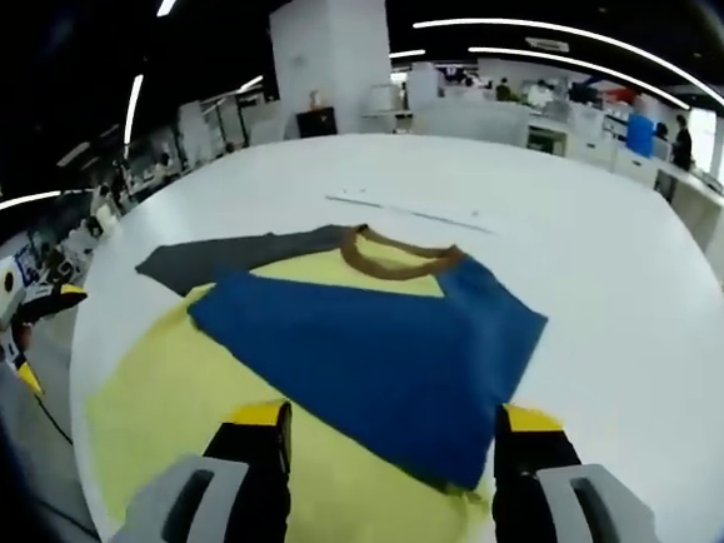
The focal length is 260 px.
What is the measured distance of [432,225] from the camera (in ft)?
1.051

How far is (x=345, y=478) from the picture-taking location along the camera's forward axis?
0.115 metres

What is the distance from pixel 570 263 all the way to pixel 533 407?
0.182 meters

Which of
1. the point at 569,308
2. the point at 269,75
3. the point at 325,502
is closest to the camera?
the point at 325,502

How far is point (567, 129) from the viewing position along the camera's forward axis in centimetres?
135.1

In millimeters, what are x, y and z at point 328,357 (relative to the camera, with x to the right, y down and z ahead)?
(-25, 61, 182)

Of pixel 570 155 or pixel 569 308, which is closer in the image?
pixel 569 308

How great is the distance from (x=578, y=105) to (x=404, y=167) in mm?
1835

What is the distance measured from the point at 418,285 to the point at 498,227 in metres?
0.156

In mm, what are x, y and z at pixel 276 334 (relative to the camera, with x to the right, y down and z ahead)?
(-70, 51, 206)

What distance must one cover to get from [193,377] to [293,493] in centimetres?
13.5

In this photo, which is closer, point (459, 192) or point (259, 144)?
point (459, 192)

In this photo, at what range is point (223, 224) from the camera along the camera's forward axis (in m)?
0.452

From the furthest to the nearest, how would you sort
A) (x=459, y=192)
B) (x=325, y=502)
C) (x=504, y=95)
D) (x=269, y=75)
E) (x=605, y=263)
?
(x=504, y=95) > (x=269, y=75) > (x=459, y=192) > (x=605, y=263) > (x=325, y=502)

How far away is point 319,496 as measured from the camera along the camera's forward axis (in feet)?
0.352

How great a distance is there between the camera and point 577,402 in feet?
0.380

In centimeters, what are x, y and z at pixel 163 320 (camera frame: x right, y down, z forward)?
(-23.4, 5.3, 24.2)

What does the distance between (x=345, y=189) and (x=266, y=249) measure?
8.10 inches

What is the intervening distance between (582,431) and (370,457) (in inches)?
5.31

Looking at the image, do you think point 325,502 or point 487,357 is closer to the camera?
point 325,502

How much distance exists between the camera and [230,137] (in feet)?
15.692

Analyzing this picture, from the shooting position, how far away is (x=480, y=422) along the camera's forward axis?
0.119 metres

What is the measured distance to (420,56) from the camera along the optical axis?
437.3 centimetres
